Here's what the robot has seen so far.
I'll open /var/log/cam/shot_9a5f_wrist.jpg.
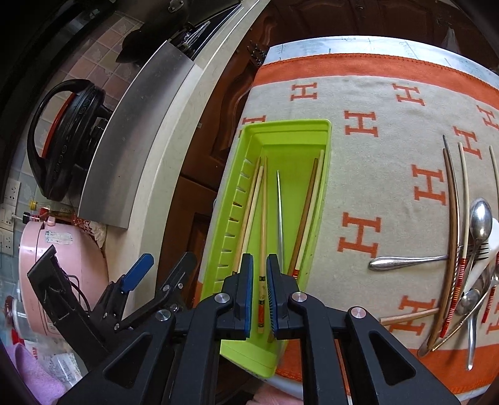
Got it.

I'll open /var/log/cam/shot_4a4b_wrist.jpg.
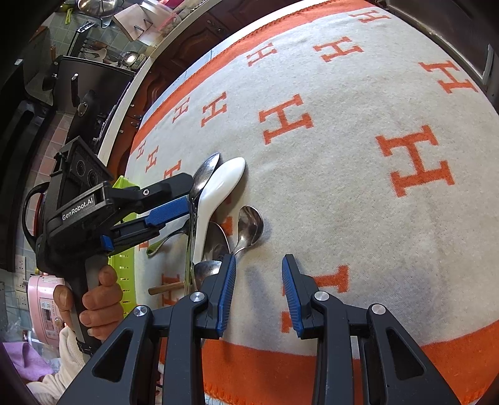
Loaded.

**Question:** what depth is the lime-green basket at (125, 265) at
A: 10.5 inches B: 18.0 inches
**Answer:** A

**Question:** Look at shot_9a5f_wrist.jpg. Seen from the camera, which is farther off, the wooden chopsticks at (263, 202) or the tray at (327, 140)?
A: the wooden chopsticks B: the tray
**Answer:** A

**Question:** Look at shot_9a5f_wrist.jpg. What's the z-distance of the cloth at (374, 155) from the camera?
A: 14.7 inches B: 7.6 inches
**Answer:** B

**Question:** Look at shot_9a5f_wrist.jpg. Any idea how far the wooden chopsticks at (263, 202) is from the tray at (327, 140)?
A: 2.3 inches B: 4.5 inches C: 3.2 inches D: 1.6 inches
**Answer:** B

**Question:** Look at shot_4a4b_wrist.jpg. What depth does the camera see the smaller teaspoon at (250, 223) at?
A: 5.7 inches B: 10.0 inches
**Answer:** A

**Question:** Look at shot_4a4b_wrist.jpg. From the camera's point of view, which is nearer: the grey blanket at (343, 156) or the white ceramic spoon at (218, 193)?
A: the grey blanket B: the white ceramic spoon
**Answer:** A

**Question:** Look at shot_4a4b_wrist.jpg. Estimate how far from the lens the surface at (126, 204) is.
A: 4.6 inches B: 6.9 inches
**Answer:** A

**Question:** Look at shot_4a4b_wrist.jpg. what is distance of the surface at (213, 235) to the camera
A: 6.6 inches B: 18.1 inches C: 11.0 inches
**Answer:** A

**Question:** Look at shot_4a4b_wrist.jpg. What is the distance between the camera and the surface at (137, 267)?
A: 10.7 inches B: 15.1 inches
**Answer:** A

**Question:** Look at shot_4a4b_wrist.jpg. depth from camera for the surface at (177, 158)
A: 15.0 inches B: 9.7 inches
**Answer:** B

